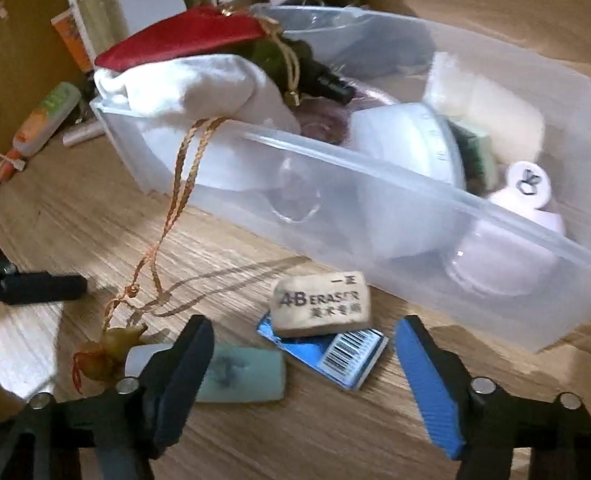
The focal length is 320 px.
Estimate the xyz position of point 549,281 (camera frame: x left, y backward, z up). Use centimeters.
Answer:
(-7.7, -7.5, -1.2)

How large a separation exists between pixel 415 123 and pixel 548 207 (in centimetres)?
6.8

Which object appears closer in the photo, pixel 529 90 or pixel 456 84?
pixel 456 84

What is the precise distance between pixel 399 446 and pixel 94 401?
0.352 feet

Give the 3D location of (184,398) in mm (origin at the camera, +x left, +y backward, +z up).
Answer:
(32, -82, -46)

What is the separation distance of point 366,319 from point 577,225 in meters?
0.157

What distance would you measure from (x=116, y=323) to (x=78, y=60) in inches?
15.20

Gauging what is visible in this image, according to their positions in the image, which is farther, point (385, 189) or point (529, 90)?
point (529, 90)

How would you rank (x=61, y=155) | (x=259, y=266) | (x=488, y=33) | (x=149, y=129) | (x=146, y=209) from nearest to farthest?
(x=149, y=129), (x=259, y=266), (x=146, y=209), (x=488, y=33), (x=61, y=155)

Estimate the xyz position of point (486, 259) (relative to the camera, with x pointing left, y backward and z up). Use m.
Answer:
(-0.058, -0.086, -0.006)

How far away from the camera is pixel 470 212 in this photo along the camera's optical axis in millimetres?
75

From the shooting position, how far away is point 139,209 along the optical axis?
199 mm

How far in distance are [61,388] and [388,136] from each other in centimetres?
20.3

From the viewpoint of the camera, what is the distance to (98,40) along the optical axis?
0.258 meters

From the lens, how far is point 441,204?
0.260 ft

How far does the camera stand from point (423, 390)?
8.2 cm

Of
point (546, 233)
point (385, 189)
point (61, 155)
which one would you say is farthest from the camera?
point (61, 155)

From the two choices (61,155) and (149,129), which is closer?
(149,129)

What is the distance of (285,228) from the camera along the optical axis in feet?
0.483

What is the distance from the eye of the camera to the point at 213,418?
11.9 centimetres

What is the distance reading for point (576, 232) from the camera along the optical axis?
0.469ft

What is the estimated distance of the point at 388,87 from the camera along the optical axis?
22.4cm

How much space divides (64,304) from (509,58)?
319 millimetres
